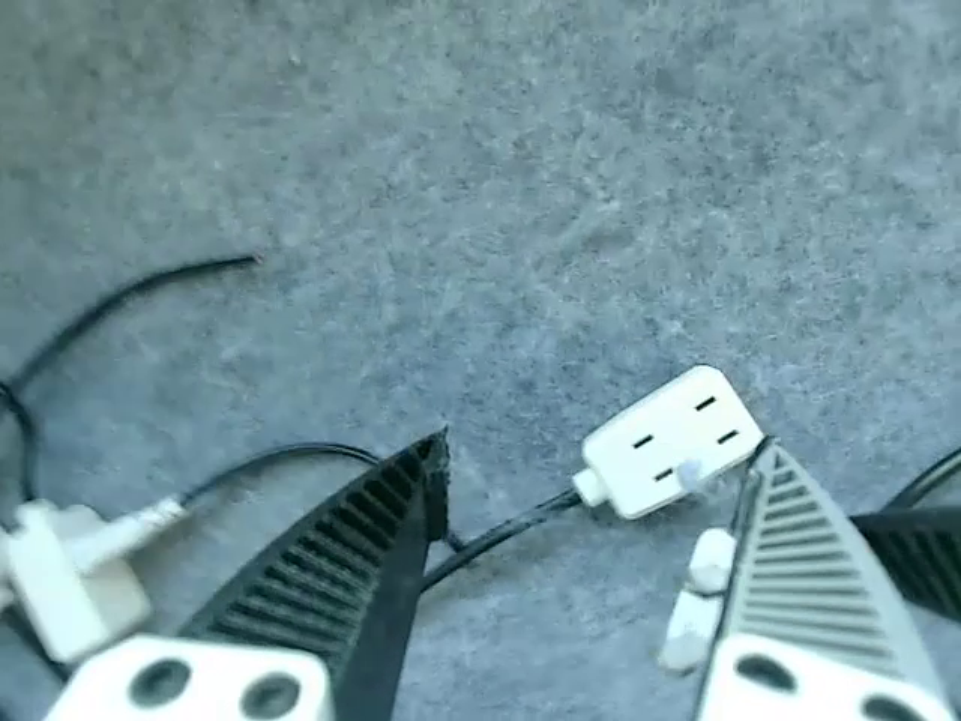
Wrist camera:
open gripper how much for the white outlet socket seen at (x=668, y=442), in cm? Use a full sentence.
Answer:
For the white outlet socket seen at (x=668, y=442), the width is 3.4 cm.
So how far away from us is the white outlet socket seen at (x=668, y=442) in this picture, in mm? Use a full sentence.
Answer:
Along the camera's viewing axis, the white outlet socket seen at (x=668, y=442) is 222 mm out.
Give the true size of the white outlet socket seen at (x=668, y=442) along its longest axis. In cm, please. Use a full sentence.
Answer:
The estimated length of the white outlet socket seen at (x=668, y=442) is 6.1 cm.
